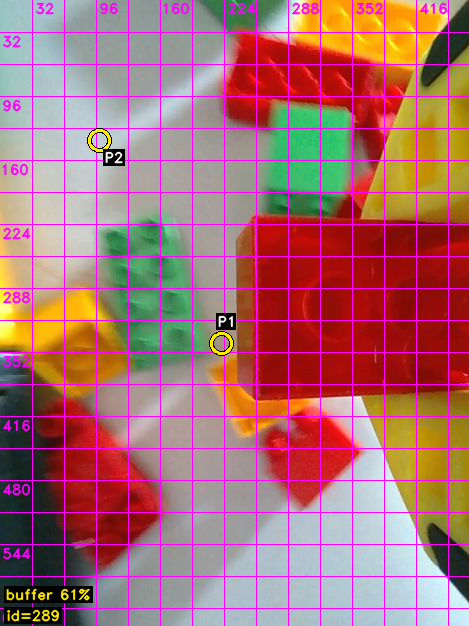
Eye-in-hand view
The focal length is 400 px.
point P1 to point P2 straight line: 119 mm
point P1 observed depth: 183 mm
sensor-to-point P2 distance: 200 mm
